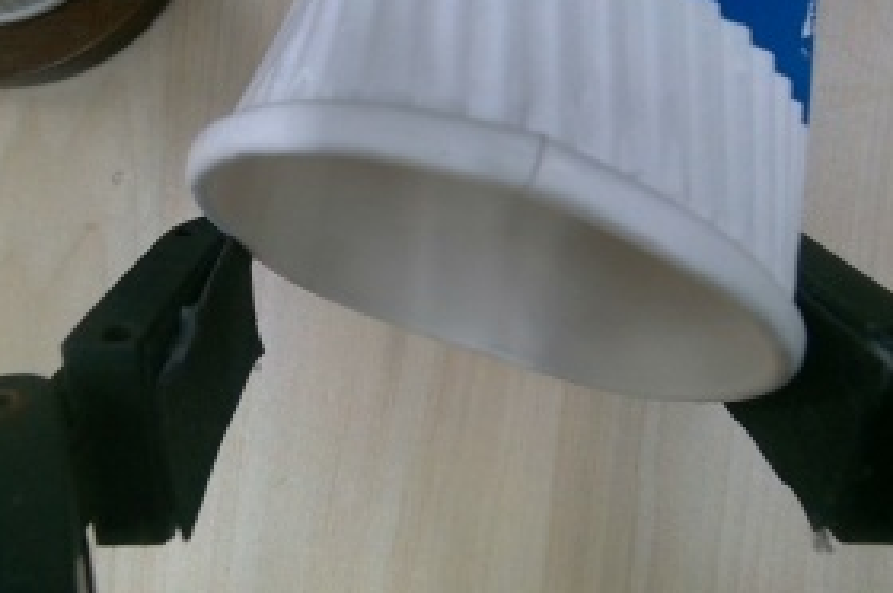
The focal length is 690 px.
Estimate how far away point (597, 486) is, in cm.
18.1
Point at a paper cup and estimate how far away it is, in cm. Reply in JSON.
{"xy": [499, 161], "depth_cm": 5.2}
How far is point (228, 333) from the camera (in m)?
0.09
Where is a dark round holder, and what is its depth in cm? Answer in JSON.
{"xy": [30, 52], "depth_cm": 17.7}
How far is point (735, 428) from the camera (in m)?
0.18
